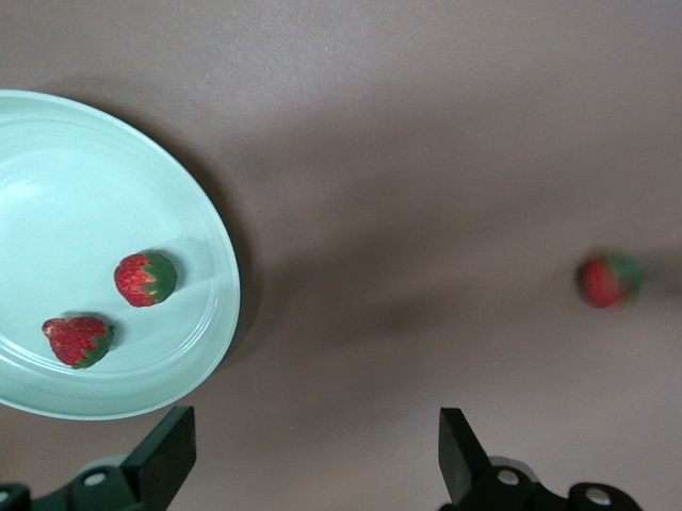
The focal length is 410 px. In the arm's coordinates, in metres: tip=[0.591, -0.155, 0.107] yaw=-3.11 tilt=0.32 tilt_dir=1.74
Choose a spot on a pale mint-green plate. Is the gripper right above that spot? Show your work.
Pale mint-green plate: at (93, 194)
Going straight down, the gripper lands at: (319, 289)
Offset right in the picture ~ -0.126 m
Offset up in the picture ~ 0.067 m
Picture right, in the arm's axes = (cos(yaw), sin(yaw)) = (cos(-3.11), sin(-3.11)) = (-1.000, -0.032)
Picture up, in the arm's axes = (-sin(yaw), cos(yaw)) = (0.032, -1.000)
Move = offset right * picture right + offset up * picture up = -0.126 * (-1.000, -0.032) + 0.067 * (0.032, -1.000) = (0.128, -0.063) m
Target = tip + move = (0.591, -0.155) + (0.128, -0.063) = (0.719, -0.218) m
Length of the move = sqrt(0.128**2 + (-0.063)**2) = 0.143 m
Lined up (within 0.02 m)? 0.143 >= 0.02, so no
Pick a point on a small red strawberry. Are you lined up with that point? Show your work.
Small red strawberry: at (81, 340)
Going straight down, the gripper lands at: (319, 289)
Offset right in the picture ~ -0.140 m
Offset up in the picture ~ -0.014 m
Picture right, in the arm's axes = (cos(yaw), sin(yaw)) = (cos(-3.11), sin(-3.11)) = (-1.000, -0.032)
Picture up, in the arm's axes = (-sin(yaw), cos(yaw)) = (0.032, -1.000)
Move = offset right * picture right + offset up * picture up = -0.140 * (-1.000, -0.032) + (-0.014) * (0.032, -1.000) = (0.140, 0.018) m
Target = tip + move = (0.591, -0.155) + (0.140, 0.018) = (0.731, -0.137) m
Length of the move = sqrt(0.140**2 + 0.018**2) = 0.141 m
Lined up (within 0.02 m)? 0.141 >= 0.02, so no
